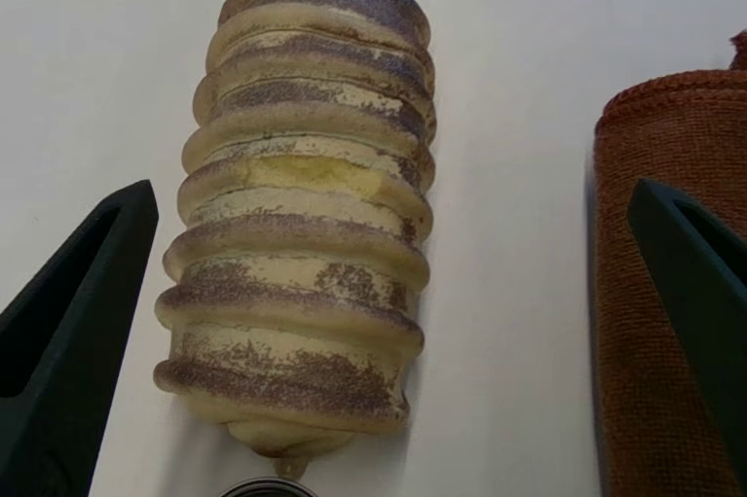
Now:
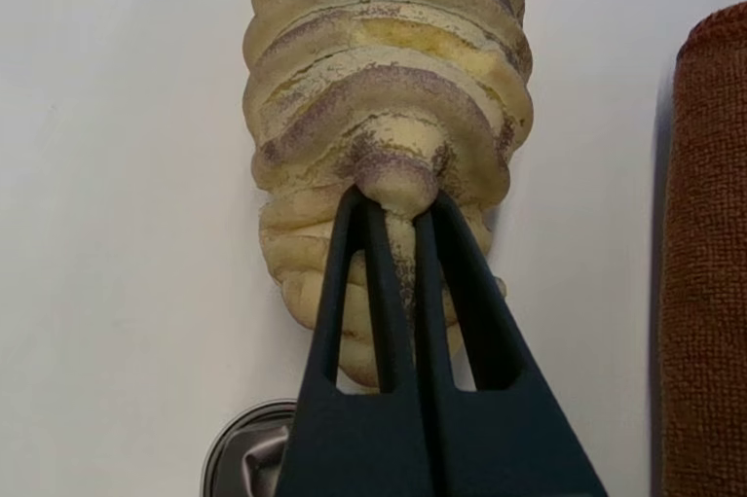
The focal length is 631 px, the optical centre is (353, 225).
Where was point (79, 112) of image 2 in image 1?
[56, 220]
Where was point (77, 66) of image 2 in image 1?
[53, 177]
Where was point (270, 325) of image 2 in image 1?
hidden
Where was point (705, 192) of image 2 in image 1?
[624, 255]
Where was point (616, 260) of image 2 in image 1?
[557, 321]
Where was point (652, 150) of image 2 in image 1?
[582, 215]
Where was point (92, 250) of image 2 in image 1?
hidden
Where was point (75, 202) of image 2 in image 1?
hidden
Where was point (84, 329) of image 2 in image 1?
hidden
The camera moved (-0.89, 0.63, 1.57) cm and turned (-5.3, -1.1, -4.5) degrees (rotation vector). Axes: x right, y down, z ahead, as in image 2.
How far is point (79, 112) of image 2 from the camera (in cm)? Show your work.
In image 1: (56, 220)
Lens distortion: small
Corrected for the turn = (56, 220) rotated by (5.3, 1.1, 4.5) degrees = (72, 139)
Parallax in y = 139 − 112 = 27 px
Pixels from centre = 139 − 225 = -86 px
Depth = (focal length × move down − pixels from centre × move ahead) / parallax = (631 × 0.63 − (-86) × 1.57) / 27 = (397.53 − (-135.02)) / 27 = 532.55 / 27 = 19.7 cm
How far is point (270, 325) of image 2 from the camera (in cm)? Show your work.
In image 1: hidden, so can't triangulate
Depth by eye ≈ 15.9 cm
